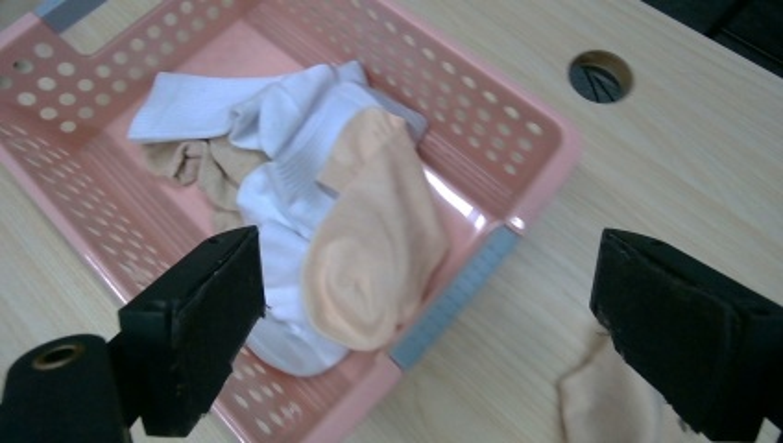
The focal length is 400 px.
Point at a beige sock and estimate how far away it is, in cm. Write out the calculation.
Pixel: (379, 244)
Edges: (359, 350), (400, 121)
Span in pixels = √((400 - 359)² + (350 - 121)²) = 233 px
True span ≈ 14.5 cm
Distance = focal length · true span / span in pixels = 400 · 14.5 / 233 = 24.9 cm
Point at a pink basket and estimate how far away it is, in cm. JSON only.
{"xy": [499, 152], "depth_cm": 25.4}
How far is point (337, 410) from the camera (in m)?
0.16
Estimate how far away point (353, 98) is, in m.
0.28
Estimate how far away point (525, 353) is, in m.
0.25
